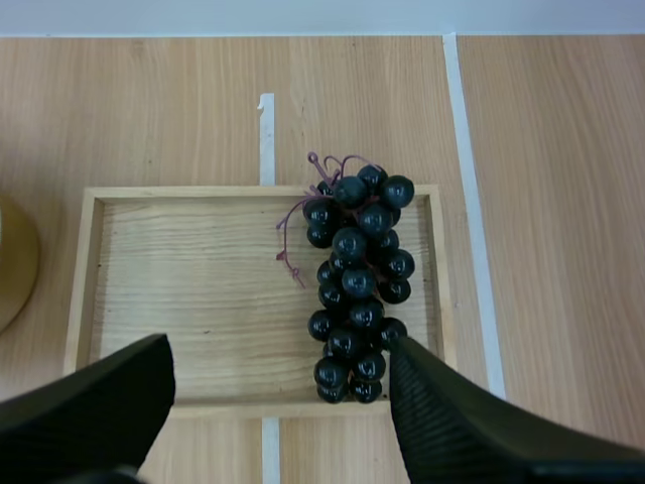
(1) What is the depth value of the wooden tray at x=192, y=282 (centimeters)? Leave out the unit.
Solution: 31.2
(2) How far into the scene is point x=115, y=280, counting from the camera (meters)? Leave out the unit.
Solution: 0.310
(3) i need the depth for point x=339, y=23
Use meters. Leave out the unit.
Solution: 0.353
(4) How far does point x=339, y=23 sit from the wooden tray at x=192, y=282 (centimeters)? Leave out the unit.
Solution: 26.4
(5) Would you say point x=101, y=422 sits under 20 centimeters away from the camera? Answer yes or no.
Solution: yes
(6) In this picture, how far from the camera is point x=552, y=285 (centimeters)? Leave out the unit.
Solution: 33.1
